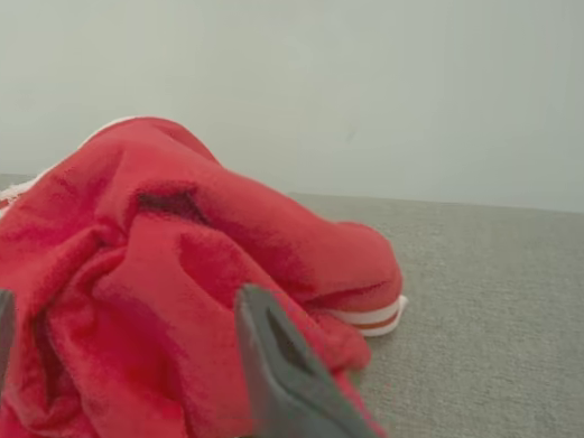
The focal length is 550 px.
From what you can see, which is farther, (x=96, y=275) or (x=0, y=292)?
(x=96, y=275)

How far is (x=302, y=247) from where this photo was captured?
182mm

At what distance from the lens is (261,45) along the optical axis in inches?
21.02

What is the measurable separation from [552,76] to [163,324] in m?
0.451

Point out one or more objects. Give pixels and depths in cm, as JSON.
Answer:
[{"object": "garment", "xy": [145, 316], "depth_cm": 15.2}]

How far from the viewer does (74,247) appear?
0.154 metres

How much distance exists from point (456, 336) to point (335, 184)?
1.076ft

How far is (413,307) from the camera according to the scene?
27.7cm

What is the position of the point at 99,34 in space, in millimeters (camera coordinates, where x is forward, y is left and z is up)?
(552, 193, 190)

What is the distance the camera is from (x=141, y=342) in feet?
0.510

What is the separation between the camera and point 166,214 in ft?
0.515

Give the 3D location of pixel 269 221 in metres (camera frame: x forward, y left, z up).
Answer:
(0.172, 0.007, -0.001)

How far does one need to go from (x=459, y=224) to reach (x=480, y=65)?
0.201 metres

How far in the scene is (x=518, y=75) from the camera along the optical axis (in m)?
0.514

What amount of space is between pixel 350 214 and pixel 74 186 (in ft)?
0.778

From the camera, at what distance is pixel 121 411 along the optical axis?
0.142 m

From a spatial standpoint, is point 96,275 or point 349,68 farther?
point 349,68

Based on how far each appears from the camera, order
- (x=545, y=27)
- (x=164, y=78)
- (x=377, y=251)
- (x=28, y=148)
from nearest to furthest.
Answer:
(x=377, y=251) < (x=545, y=27) < (x=164, y=78) < (x=28, y=148)
